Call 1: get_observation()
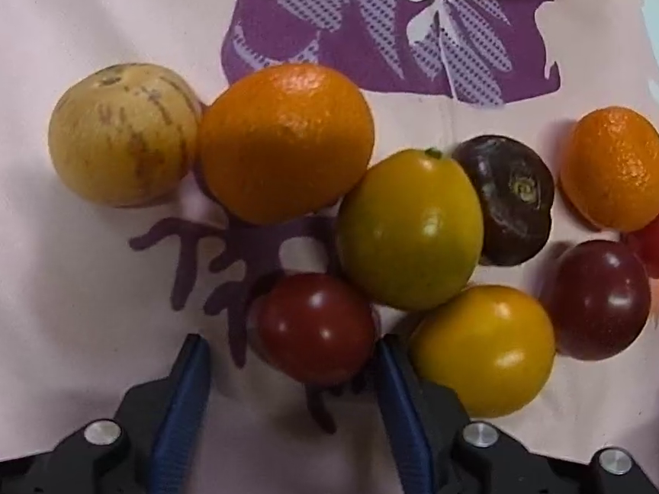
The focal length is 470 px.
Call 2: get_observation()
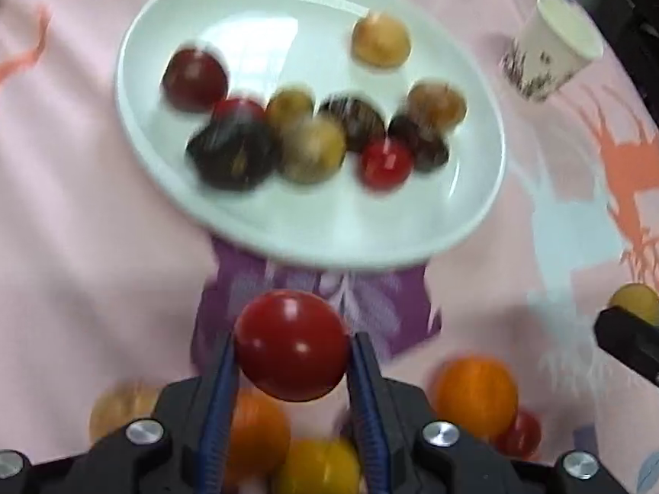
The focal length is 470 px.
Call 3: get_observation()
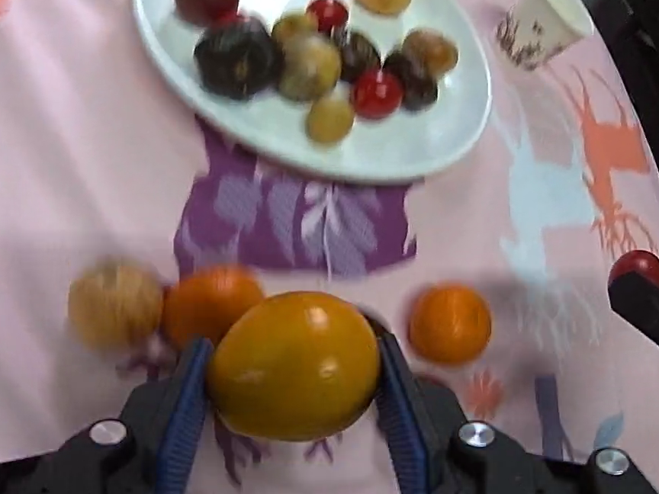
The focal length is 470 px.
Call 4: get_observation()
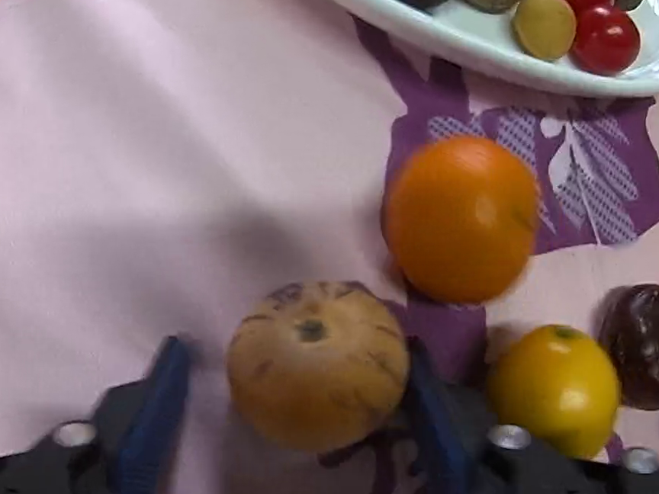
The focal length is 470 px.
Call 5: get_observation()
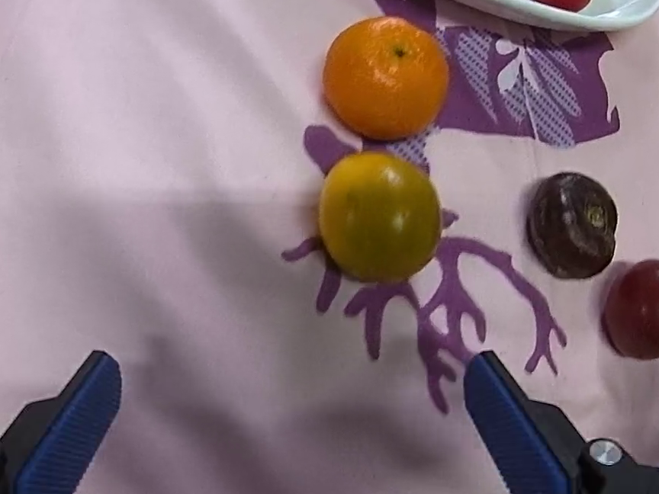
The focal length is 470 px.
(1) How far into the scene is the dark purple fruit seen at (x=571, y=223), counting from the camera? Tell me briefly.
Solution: 0.144 metres.
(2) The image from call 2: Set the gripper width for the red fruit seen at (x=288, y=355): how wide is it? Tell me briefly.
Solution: The red fruit seen at (x=288, y=355): about 0.030 metres.
